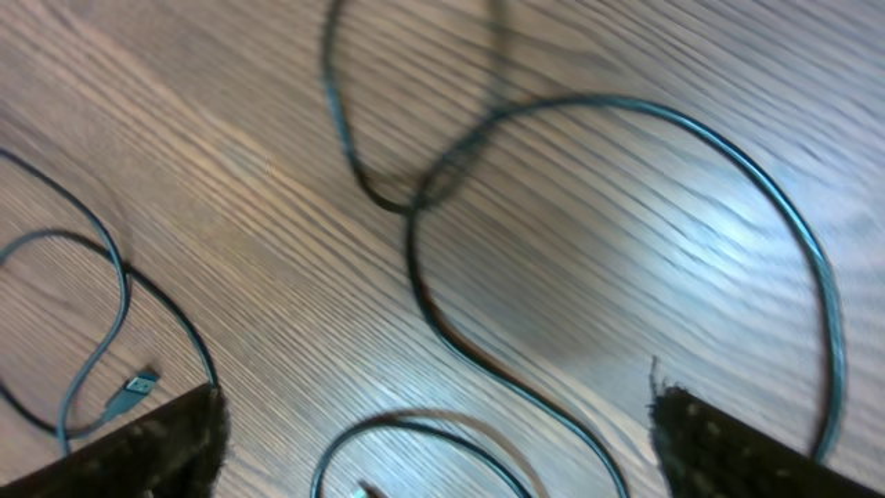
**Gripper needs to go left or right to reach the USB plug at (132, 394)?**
left

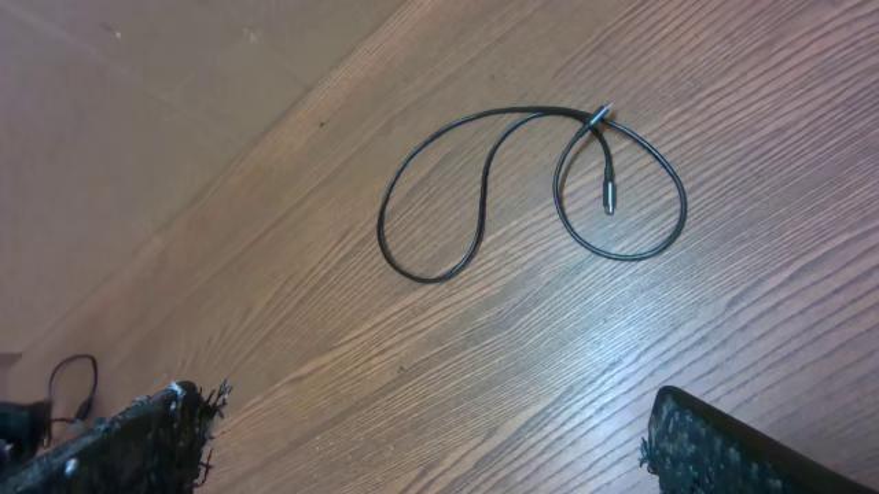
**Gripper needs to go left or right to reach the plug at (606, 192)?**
right

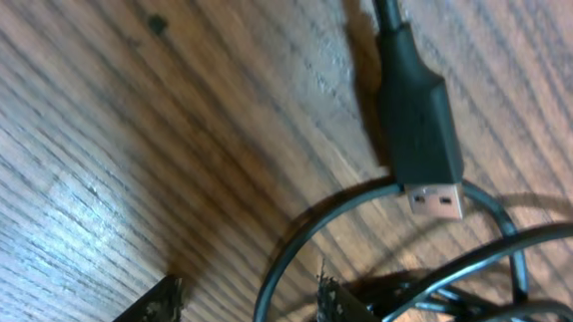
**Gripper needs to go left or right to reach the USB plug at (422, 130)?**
right

